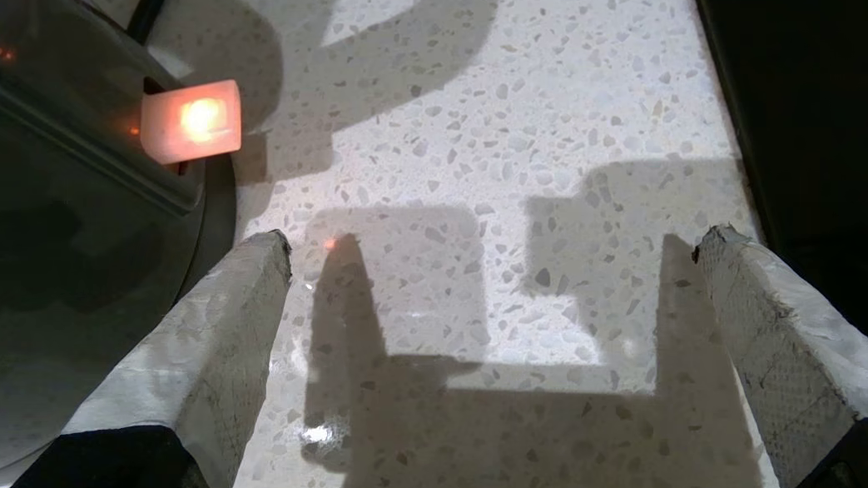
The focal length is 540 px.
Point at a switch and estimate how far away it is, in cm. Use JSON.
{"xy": [190, 122], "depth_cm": 12.3}
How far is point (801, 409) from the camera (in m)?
0.082
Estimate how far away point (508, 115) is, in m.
0.157
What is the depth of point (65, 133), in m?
0.102
